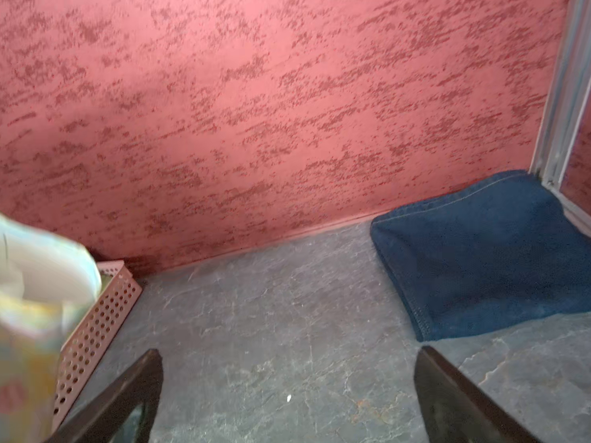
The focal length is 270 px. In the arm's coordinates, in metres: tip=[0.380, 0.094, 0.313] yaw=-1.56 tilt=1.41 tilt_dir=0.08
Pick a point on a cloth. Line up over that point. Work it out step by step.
Cloth: pixel (489, 263)
Spot straight below the gripper: below the picture
Gap right in the picture ≈ 0.197 m
Gap up in the picture ≈ 0.202 m
Picture right, in the arm's axes = (cos(yaw), sin(yaw)) = (cos(-1.56), sin(-1.56)) = (0.011, -1.000)
Picture up, in the arm's axes = (-sin(yaw), cos(yaw)) = (1.000, 0.011)
Move = gap right × picture right + gap up × picture up = 0.197 × (0.011, -1.000) + 0.202 × (1.000, 0.011) = (0.204, -0.195) m
New position = tip + move = (0.380, 0.094) + (0.204, -0.195) = (0.584, -0.101) m
Distance to move = √(0.204² + (-0.195)²) = 0.282 m
Lined up before moving (within 0.02 m)? 0.282 ≥ 0.02, so no
